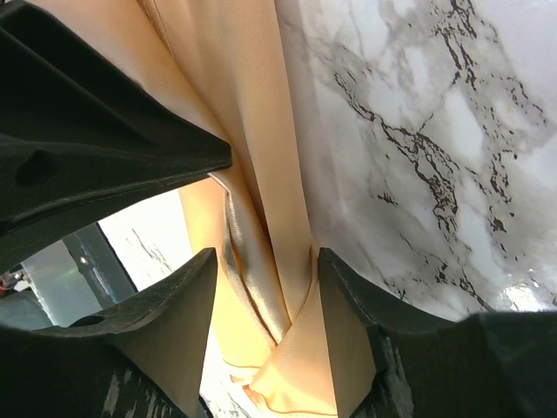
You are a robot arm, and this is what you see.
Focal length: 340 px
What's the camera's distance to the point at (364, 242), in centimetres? Depth: 14.0 centimetres.
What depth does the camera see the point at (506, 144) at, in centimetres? Roughly 9.6 centimetres.
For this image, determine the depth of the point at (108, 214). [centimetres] About 10.4 centimetres from the camera.
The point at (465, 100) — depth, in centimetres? That's 9.8 centimetres.
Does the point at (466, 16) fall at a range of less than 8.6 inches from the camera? Yes.
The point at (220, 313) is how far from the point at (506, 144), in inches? ~5.8 inches
